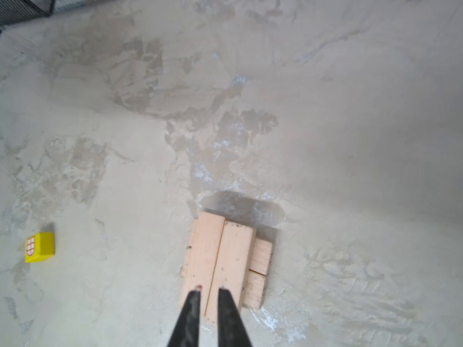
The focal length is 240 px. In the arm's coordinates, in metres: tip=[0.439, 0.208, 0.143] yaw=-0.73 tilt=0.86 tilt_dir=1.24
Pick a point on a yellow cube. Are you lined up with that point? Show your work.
Yellow cube: at (40, 248)
Where the gripper would land, going straight down: (262, 277)
Gap right in the image: about -0.274 m
Gap up in the image: about 0.024 m
Image right, in the arm's axes = (cos(yaw), sin(yaw)) = (cos(-0.73), sin(-0.73)) = (0.745, -0.667)
Image up, in the arm's axes = (-sin(yaw), cos(yaw)) = (0.667, 0.745)
Move = gap right * image right + gap up * image up = -0.274 * (0.745, -0.667) + 0.024 * (0.667, 0.745) = (-0.188, 0.201) m
Goal = tip + move = (0.439, 0.208) + (-0.188, 0.201) = (0.251, 0.409) m
Length of the move = sqrt((-0.188)^2 + 0.201^2) = 0.275 m
Lined up (within 0.02 m)? 0.275 >= 0.02, so no
